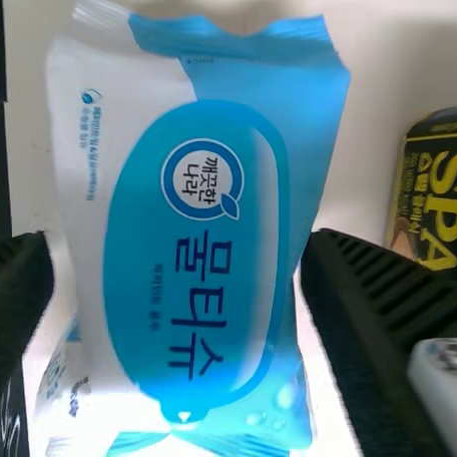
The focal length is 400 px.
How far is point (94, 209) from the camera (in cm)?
9.5
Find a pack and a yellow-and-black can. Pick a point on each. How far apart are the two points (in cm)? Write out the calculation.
Pack: pixel (195, 207), depth ≈ 9.9 cm
Yellow-and-black can: pixel (445, 186), depth ≈ 13.2 cm
Offset in the image plane ≈ 8.4 cm
Depth offset = 13.2 - 9.9 = 3.3 cm
Total distance = √(offset in the image plane² + depth offset²) = √(8.4² + 3.3²) = 9.0 cm
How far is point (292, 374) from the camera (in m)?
0.108
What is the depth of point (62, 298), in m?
0.153
